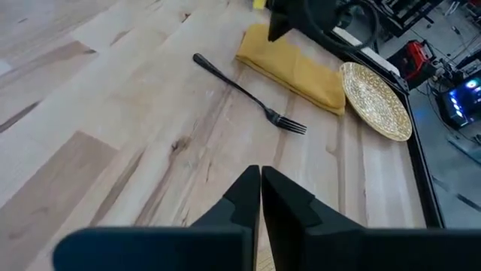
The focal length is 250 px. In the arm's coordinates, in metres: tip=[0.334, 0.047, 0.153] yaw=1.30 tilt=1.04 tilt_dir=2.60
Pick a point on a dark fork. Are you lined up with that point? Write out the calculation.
Dark fork: at (279, 120)
Spot straight below the gripper: (175, 246)
Gap right in the picture ≈ 0.132 m
Gap up in the picture ≈ 0.192 m
Picture right, in the arm's axes = (cos(yaw), sin(yaw)) = (cos(1.30), sin(1.30)) = (0.267, 0.964)
Picture up, in the arm's axes = (-sin(yaw), cos(yaw)) = (-0.964, 0.267)
Move = gap right * picture right + gap up * picture up = 0.132 * (0.267, 0.964) + 0.192 * (-0.964, 0.267) = (-0.150, 0.179) m
Goal = tip + move = (0.334, 0.047) + (-0.150, 0.179) = (0.184, 0.226) m
Length of the move = sqrt((-0.150)^2 + 0.179^2) = 0.234 m
Lined up (within 0.02 m)? 0.234 >= 0.02, so no
